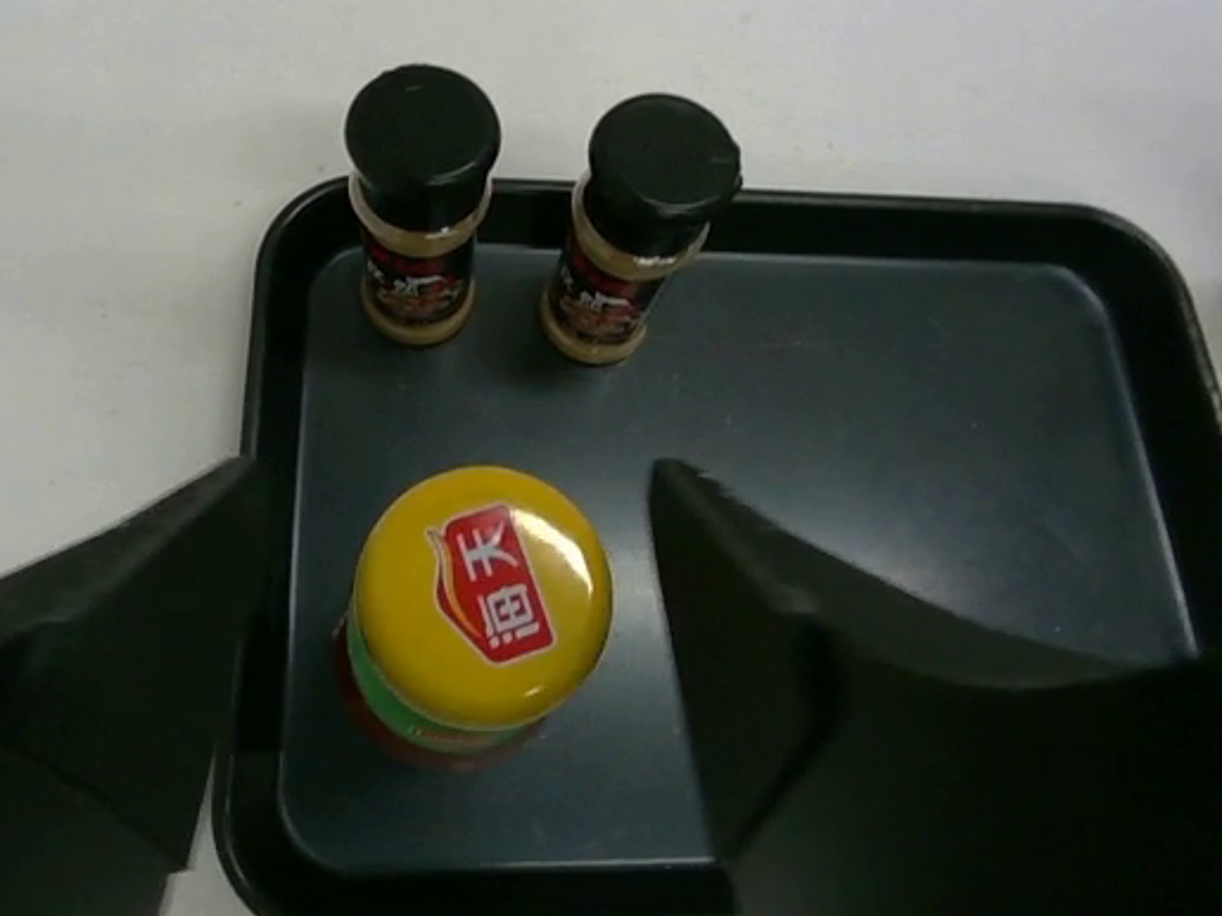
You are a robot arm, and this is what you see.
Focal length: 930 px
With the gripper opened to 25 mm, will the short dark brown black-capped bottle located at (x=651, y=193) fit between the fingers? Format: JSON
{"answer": false}

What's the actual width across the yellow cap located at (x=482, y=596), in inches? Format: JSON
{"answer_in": 1.7}

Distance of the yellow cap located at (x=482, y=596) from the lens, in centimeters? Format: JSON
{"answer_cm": 15.6}

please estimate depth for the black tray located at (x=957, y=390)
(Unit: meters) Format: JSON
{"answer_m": 0.345}

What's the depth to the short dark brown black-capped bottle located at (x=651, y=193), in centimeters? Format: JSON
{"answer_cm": 24.0}

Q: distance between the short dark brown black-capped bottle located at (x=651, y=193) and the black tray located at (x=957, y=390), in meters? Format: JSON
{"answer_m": 0.178}

